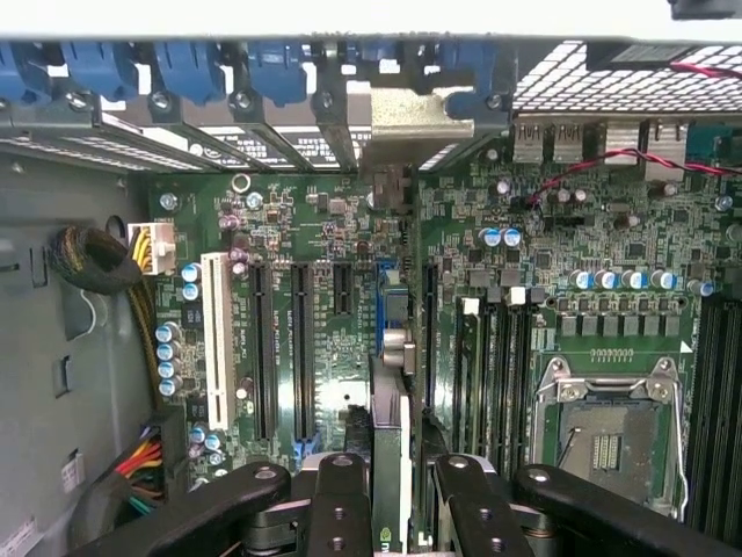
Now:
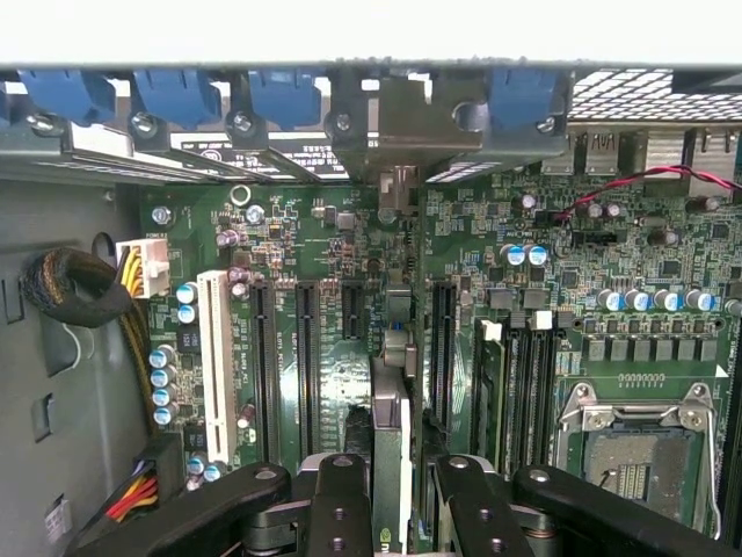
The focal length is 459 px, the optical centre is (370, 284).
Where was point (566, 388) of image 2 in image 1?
[542, 362]
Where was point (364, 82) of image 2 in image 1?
[343, 67]
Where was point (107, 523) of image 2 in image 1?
[116, 478]
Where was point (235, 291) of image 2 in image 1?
[236, 270]
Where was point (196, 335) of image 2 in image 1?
[199, 312]
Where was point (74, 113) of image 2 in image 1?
[106, 89]
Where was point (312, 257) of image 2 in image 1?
[306, 239]
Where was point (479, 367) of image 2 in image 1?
[460, 341]
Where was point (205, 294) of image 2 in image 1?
[208, 272]
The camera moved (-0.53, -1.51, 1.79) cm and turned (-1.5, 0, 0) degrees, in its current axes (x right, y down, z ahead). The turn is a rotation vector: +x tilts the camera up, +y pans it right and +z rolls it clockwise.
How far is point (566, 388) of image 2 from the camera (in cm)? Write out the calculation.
Same point in image 1: (542, 362)
Lens distortion: small
Corrected for the turn = (542, 362) rotated by (1.5, 0, 0) degrees = (541, 350)
Parallax in y = 350 − 388 = -38 px
Pixels from centre = 350 − 284 = 66 px
Depth = (focal length × move down − pixels from centre × move ahead) / parallax = (459 × (-1.51) − 66 × 1.79) / (-38) = (-693.09 − 118.14) / (-38) = -811.23 / (-38) = 21.3 cm
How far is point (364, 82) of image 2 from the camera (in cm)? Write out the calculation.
Same point in image 1: (343, 67)
Lens distortion: small
Corrected for the turn = (343, 67) rotated by (1.5, 0, 0) degrees = (343, 52)
Parallax in y = 52 − 82 = -30 px
Pixels from centre = 52 − 284 = -232 px
Depth = (focal length × move down − pixels from centre × move ahead) / parallax = (459 × (-1.51) − (-232) × 1.79) / (-30) = (-693.09 − (-415.28)) / (-30) = -277.81 / (-30) = 9.3 cm
